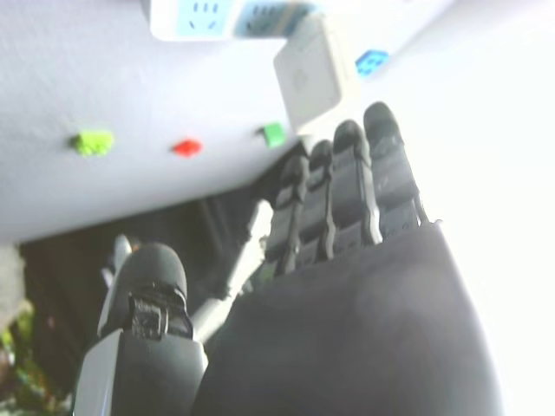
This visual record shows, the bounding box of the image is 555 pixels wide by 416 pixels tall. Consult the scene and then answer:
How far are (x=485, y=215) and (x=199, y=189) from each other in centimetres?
64.1

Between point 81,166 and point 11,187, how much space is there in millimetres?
85

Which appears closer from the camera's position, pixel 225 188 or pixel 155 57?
pixel 155 57

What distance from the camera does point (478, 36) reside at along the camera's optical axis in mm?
385

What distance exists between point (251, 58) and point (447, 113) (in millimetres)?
362

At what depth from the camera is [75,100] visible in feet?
0.870

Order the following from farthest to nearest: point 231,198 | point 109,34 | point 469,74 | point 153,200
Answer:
1. point 231,198
2. point 153,200
3. point 469,74
4. point 109,34

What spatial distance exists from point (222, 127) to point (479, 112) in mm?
419

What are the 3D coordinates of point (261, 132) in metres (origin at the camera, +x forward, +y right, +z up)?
(0.535, -0.067, 0.167)

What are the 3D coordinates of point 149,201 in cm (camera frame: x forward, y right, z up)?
(66.9, -34.5, 4.7)

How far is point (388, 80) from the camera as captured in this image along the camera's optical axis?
1.613 feet

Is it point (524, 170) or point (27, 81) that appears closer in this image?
point (27, 81)

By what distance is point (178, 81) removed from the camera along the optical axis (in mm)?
303

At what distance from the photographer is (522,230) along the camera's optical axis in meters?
0.470

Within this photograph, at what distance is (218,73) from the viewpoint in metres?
0.317

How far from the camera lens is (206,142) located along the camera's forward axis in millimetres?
484

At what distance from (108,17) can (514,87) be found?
1.666ft

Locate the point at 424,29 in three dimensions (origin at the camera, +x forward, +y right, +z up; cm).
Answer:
(39.6, 17.9, 27.0)

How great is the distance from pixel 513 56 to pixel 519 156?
0.495 feet

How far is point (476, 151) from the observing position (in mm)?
493

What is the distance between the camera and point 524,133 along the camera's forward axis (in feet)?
1.434

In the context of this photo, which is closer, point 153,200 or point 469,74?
point 469,74

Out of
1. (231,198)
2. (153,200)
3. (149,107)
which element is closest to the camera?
(149,107)
